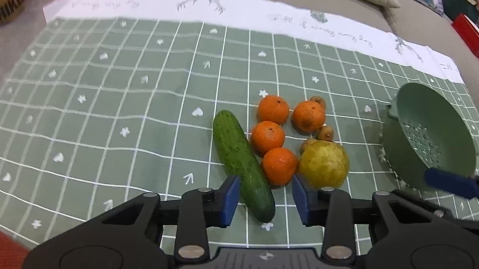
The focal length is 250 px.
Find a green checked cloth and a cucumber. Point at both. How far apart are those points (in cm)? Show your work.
Green checked cloth: at (130, 83), depth: about 34.5 cm
Cucumber: at (243, 164), depth: about 27.9 cm
Gap in the image plane: about 21.2 cm
Depth gap = 34.5 - 27.9 = 6.6 cm
Total distance = sqrt(gap in the image plane^2 + depth gap^2) = sqrt(21.2^2 + 6.6^2) = 22.2 cm
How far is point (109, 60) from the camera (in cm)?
36.2
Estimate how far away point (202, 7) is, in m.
0.508
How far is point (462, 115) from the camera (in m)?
0.520
